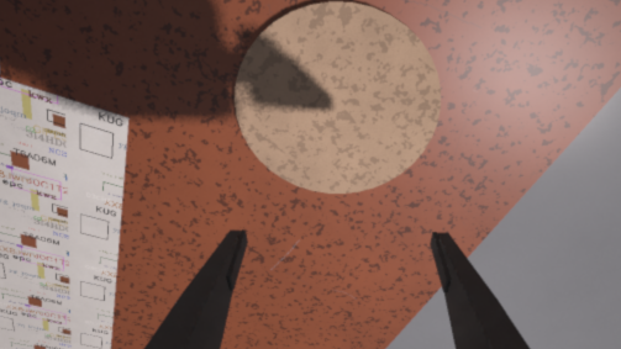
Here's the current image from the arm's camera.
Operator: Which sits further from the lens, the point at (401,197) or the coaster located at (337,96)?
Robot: the point at (401,197)
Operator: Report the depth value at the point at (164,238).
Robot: approximately 9.1 inches
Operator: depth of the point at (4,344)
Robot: approximately 12.2 inches
